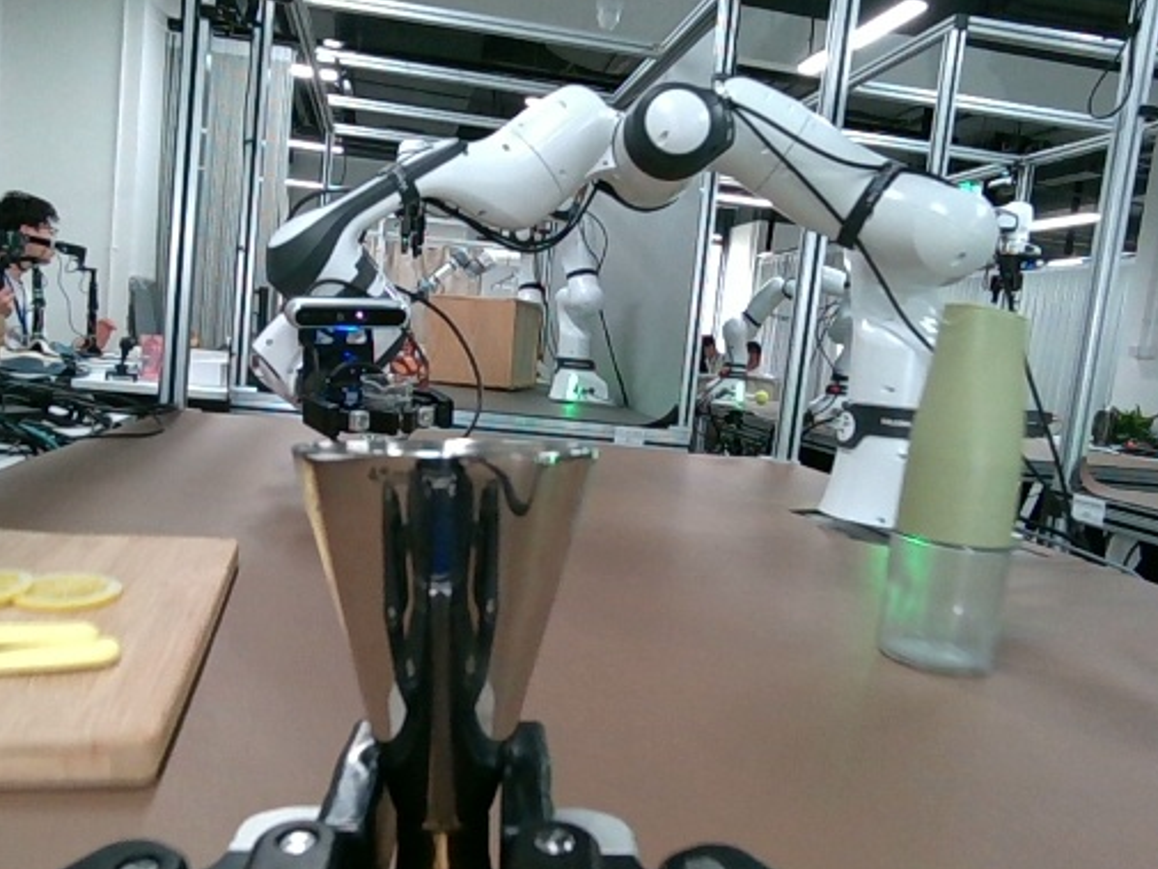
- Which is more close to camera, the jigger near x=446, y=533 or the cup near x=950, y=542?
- the jigger
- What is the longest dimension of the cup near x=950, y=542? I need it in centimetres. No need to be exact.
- 23cm
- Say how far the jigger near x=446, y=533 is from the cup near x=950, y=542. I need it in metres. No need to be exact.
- 0.53m
